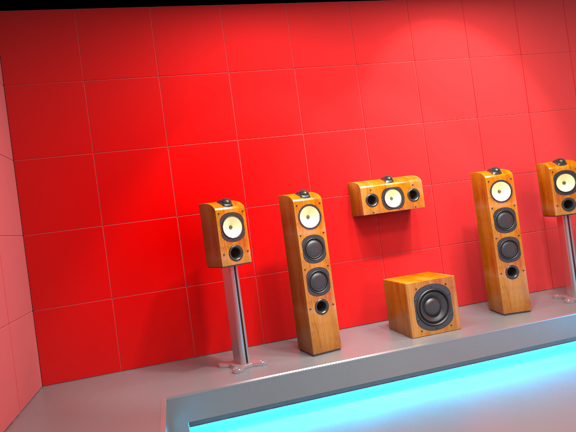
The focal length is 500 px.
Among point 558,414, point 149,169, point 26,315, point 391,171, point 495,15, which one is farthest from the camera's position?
point 495,15

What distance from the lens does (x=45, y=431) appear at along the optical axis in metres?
2.45

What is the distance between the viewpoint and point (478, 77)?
4.13m

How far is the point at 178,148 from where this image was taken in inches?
139

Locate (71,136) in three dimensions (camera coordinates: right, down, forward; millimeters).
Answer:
(-1466, -536, 3380)

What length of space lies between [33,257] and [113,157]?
847 mm

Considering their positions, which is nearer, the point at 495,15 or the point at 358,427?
the point at 358,427

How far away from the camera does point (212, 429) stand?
2.83 m

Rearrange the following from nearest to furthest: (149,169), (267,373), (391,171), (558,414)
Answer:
(558,414), (267,373), (149,169), (391,171)

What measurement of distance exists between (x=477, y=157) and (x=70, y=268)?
3.21m

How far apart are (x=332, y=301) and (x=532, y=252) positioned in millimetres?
2034

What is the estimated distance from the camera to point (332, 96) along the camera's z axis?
383 cm

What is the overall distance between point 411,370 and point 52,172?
8.71ft

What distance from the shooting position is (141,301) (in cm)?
344

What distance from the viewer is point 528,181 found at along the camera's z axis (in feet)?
13.8

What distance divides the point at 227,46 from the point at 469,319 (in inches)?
104

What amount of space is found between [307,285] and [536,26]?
3094 mm

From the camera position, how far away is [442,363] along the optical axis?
10.1ft

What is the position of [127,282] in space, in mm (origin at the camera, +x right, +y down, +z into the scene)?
(-1103, 454, 3425)

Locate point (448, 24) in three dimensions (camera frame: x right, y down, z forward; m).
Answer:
(1.31, -1.57, 4.08)

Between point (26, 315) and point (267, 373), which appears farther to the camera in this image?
point (26, 315)

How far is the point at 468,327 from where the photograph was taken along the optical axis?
3.33 metres

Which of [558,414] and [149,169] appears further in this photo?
[149,169]
